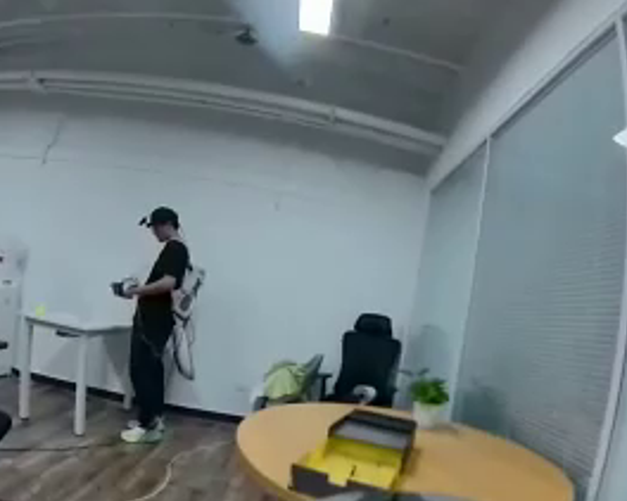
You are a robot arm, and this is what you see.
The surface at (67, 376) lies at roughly 2.99 metres from the camera.
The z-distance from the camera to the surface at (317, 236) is 3.27 metres.
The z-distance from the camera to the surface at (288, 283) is 3.20 metres.
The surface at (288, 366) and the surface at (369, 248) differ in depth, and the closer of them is the surface at (288, 366).
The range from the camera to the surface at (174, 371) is 3.05 metres.
